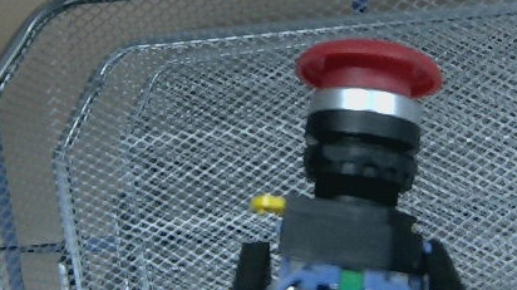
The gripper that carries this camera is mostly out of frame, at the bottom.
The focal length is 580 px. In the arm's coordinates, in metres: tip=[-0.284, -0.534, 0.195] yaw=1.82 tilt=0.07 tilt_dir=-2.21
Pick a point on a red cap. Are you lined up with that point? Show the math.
Red cap: pixel (393, 67)
Spot straight below the gripper: (333, 143)
Error right in the image: about 0.015 m
Error up in the image: about 0.058 m
Image right, in the arm's axes = (cos(yaw), sin(yaw)) = (cos(1.82), sin(1.82)) = (-0.247, 0.969)
Image up, in the arm's axes = (-sin(yaw), cos(yaw)) = (-0.969, -0.247)
Move = error right * image right + error up * image up = 0.015 * (-0.247, 0.969) + 0.058 * (-0.969, -0.247) = (-0.060, 0.000) m
New position = tip + move = (-0.284, -0.534) + (-0.060, 0.000) = (-0.344, -0.534) m
Distance to move = sqrt((-0.060)^2 + 0.000^2) = 0.060 m
Lined up (within 0.02 m)? 0.060 >= 0.02, so no
